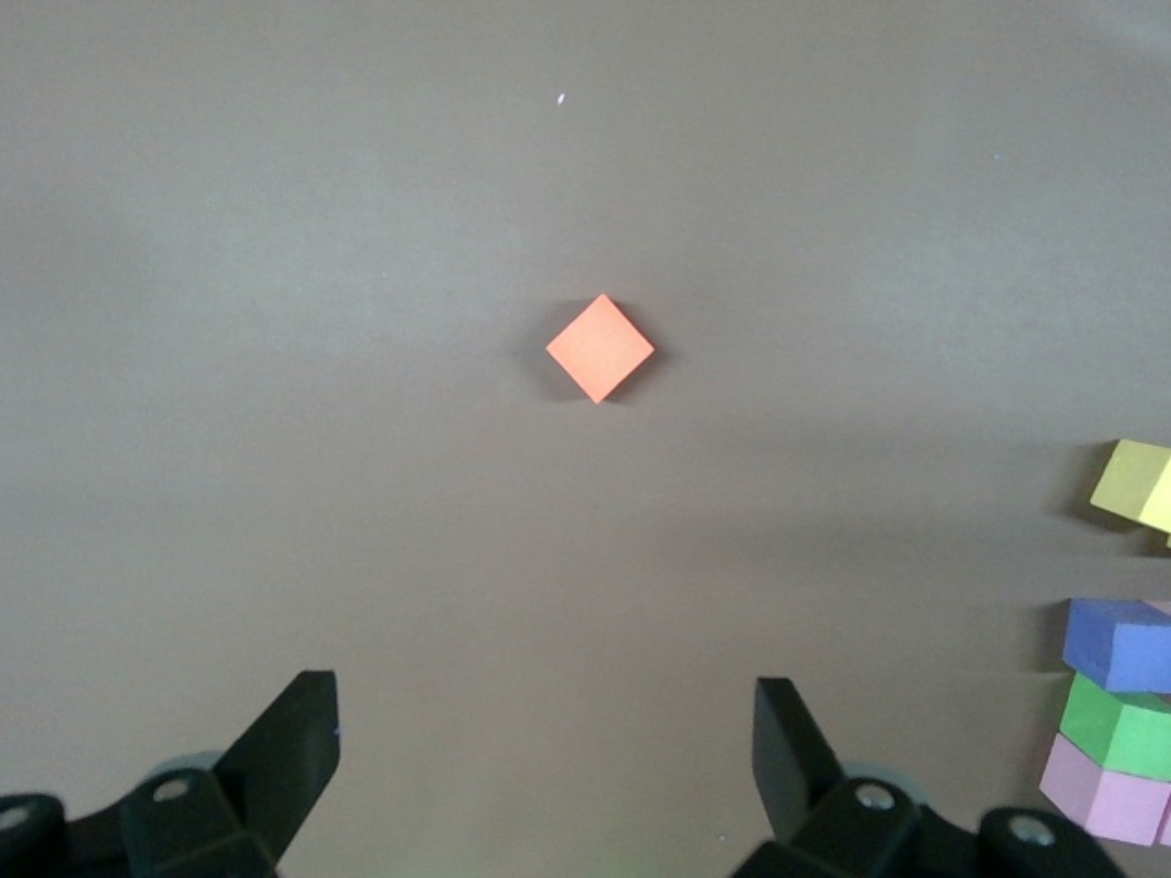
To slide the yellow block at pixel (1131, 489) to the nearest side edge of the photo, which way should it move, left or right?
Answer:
right
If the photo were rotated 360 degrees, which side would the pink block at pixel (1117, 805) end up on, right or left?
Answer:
right
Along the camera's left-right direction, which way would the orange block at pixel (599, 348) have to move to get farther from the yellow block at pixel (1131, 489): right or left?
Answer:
left
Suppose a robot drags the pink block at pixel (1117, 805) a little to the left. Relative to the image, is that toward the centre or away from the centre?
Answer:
toward the centre
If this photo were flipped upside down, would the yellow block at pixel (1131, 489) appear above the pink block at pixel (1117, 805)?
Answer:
no
